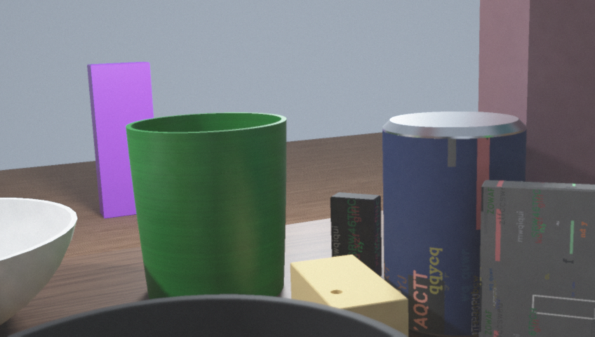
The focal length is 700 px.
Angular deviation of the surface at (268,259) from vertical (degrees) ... 4
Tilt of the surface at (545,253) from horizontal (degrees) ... 90
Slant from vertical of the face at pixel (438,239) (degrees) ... 0
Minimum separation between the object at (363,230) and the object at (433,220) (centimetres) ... 2.9
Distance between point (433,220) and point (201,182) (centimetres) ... 12.7
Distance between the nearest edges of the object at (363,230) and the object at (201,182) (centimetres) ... 2.8
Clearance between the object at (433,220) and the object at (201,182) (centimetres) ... 6.3
